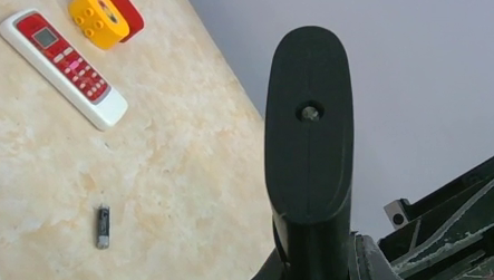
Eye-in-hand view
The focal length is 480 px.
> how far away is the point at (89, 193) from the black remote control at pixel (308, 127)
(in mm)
438 millimeters
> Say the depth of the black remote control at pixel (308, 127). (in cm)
It's 8.0 centimeters away.
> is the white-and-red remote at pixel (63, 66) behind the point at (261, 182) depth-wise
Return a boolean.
false
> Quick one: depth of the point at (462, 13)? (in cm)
About 75.8 centimeters from the camera.
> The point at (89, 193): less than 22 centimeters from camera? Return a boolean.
false
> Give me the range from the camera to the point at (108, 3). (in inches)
The point at (108, 3) sits about 24.2 inches away.
